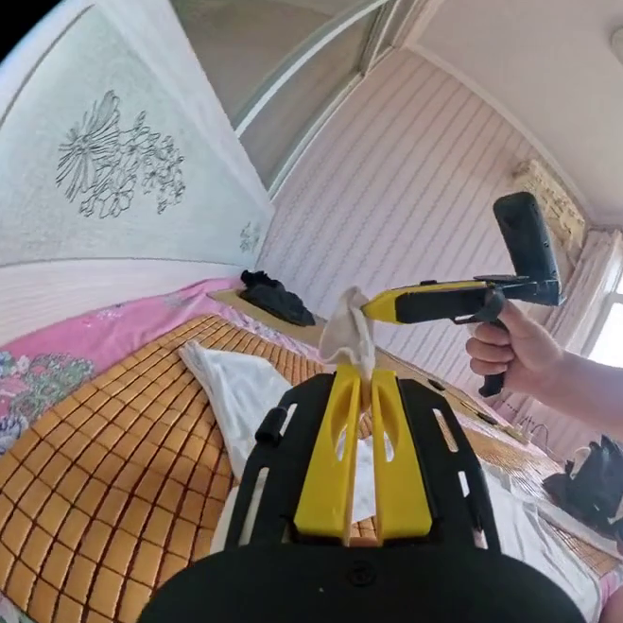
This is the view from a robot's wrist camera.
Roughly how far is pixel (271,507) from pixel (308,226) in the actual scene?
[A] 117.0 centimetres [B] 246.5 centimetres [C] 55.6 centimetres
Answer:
B
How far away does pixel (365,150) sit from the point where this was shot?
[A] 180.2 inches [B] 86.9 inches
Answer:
B
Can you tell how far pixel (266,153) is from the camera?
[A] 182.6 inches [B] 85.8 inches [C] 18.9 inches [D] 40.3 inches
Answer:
B
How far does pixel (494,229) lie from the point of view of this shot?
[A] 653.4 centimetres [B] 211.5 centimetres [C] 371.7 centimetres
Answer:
B
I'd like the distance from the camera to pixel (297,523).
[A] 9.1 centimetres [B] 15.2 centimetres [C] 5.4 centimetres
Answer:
C
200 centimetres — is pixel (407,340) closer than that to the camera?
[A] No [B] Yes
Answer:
A
